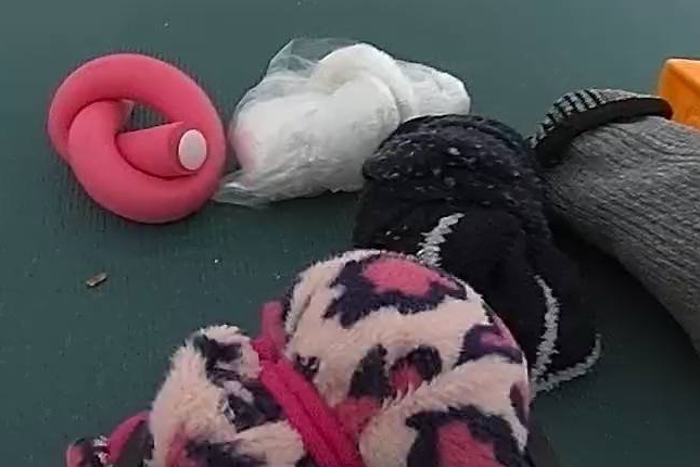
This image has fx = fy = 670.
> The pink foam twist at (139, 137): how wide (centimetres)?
4.8 cm
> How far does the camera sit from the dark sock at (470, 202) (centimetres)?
16.1 cm
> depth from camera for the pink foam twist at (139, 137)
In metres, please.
0.189 m
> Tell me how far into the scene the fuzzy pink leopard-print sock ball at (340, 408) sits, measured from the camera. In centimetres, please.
9.7 cm
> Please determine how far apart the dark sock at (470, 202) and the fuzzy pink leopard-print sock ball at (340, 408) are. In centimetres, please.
8.1 cm
